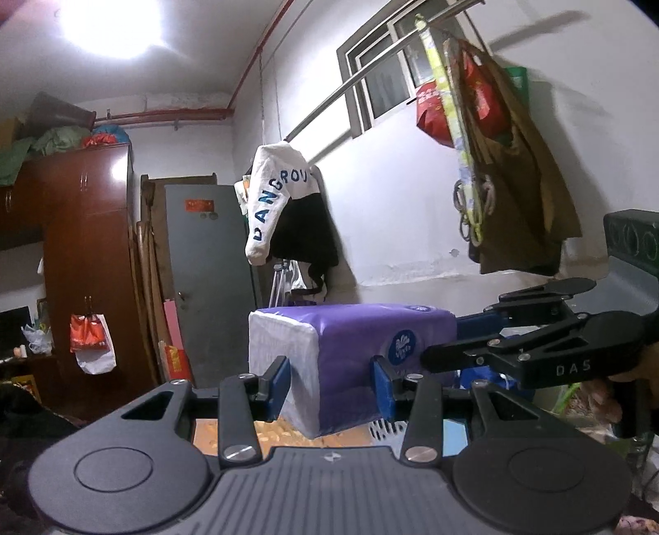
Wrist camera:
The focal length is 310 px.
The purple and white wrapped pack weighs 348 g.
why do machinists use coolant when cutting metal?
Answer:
It carries heat away and lubricates the cut so the tool lasts longer.
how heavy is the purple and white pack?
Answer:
348 g
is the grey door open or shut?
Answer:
looks shut
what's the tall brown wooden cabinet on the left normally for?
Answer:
It's normally used for storing clothes and household things.
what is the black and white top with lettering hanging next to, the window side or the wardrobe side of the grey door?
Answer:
the window side
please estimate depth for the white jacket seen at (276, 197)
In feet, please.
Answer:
The white jacket seen at (276, 197) sits about 4.2 feet away.
